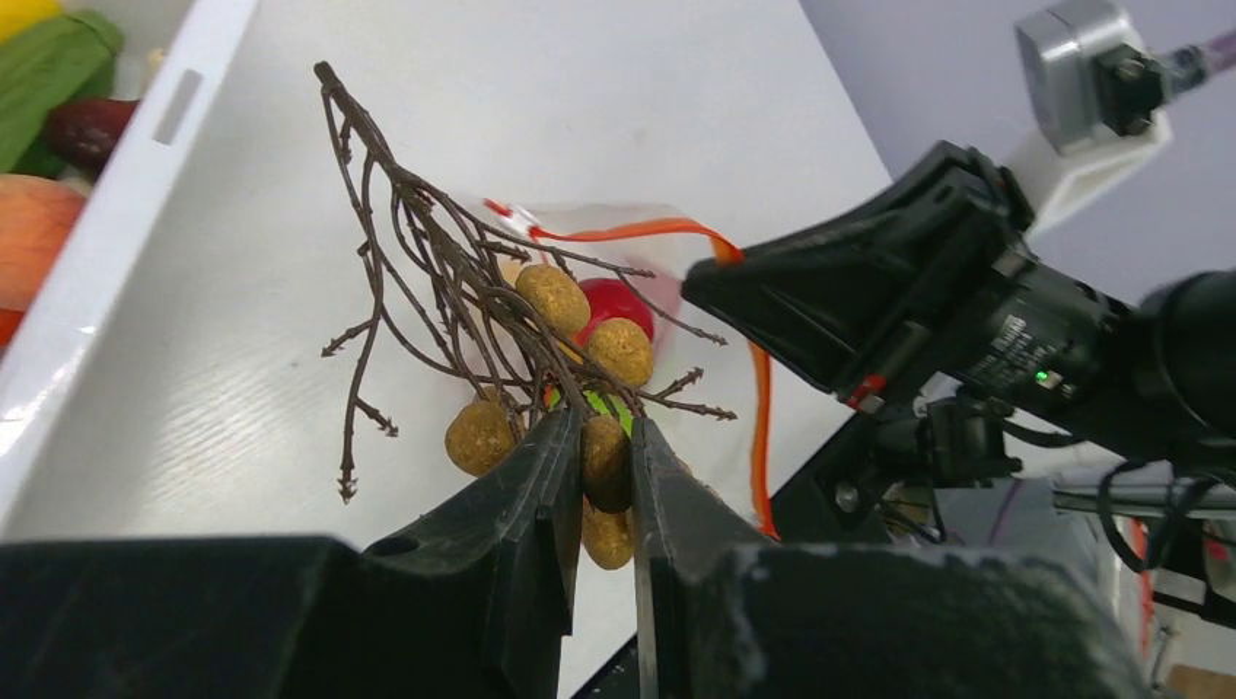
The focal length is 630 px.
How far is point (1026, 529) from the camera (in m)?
0.780
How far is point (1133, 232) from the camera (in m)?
0.655
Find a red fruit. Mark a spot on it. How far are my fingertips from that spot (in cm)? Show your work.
Where the fingertips would meet: at (606, 427), depth ≈ 14.9 cm
Red fruit: at (83, 127), depth ≈ 31.1 cm
Ahead = object depth − fingertip depth = 31.1 − 14.9 = 16.2 cm
Right of the fingertips ≈ -26.5 cm
Down from the fingertips ≈ -13.1 cm
Straight-line distance = √(ahead² + right² + down²) = √(16.2² + (-26.5)² + (-13.1)²) = 33.7 cm
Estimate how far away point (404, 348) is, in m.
0.442
